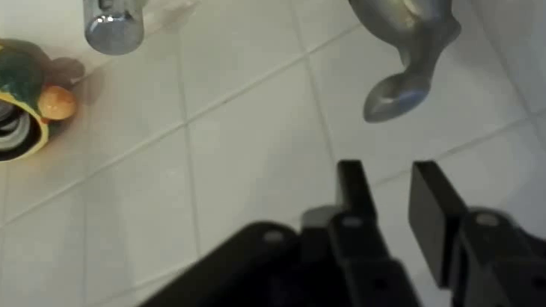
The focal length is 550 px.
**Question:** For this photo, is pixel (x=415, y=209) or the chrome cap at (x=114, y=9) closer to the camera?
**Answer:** Pixel (x=415, y=209)

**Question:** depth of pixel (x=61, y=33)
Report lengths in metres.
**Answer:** 0.484 metres

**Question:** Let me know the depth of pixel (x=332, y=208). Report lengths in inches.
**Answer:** 5.7 inches

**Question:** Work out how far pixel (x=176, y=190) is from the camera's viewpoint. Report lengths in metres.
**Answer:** 0.415 metres

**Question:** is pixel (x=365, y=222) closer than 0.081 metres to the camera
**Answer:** No

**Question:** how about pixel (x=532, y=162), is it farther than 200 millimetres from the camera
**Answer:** Yes

